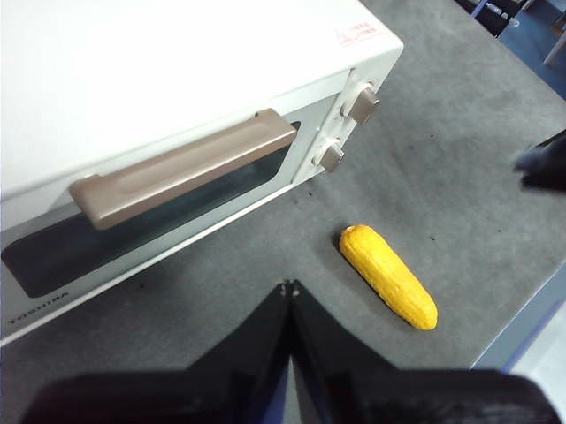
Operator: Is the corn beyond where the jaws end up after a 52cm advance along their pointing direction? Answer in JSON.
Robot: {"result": false}
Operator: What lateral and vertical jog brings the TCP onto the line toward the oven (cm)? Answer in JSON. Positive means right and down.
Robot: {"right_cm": -7.0, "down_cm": -6.5}
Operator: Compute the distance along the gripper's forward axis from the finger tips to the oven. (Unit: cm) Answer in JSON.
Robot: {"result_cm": 15.8}
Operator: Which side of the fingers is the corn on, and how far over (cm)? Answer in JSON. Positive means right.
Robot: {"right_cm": 10.5}
